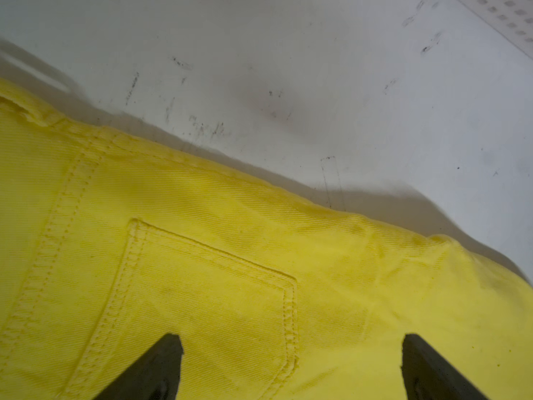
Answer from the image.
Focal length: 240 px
Input: left or right of the gripper, the stitched pocket?
Output: left
